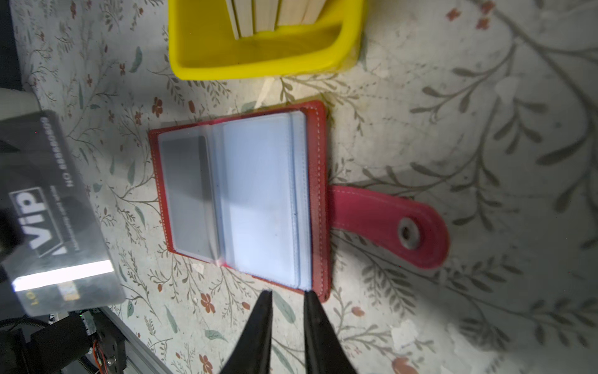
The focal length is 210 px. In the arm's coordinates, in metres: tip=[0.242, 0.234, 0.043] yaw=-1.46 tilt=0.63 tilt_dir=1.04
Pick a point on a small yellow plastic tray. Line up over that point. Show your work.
Small yellow plastic tray: at (198, 31)
Where the gripper would land: (315, 275)
Gap right in the picture ≈ -0.052 m
Gap up in the picture ≈ 0.119 m
Picture right, in the arm's axes = (cos(yaw), sin(yaw)) = (cos(-1.46), sin(-1.46)) = (0.111, -0.994)
Picture up, in the arm's axes = (-sin(yaw), cos(yaw)) = (0.994, 0.111)
Move = gap right * picture right + gap up * picture up = -0.052 * (0.111, -0.994) + 0.119 * (0.994, 0.111) = (0.113, 0.065) m
New position = tip + move = (0.242, 0.234) + (0.113, 0.065) = (0.355, 0.299) m
Length of the move = sqrt(0.113^2 + 0.065^2) = 0.130 m
Lined up to begin with (within 0.02 m)? 0.130 >= 0.02, so no
